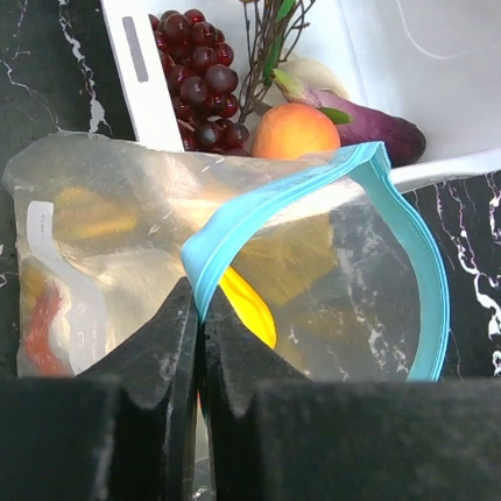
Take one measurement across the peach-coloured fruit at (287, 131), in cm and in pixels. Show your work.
Actual size ≈ 5.9 cm
Edges: (258, 131), (336, 131)
Size in pixels = 336 - 258 = 78 px
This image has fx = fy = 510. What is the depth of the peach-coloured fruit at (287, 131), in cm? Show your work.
Depth = focal length × actual size / size in pixels = 510 × 5.9 / 78 = 38.6 cm
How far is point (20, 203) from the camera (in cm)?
35.2
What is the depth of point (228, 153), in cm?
37.1
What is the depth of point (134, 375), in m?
0.08
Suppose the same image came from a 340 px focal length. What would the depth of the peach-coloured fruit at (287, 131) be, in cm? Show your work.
Depth = focal length × actual size / size in pixels = 340 × 5.9 / 78 = 25.7 cm
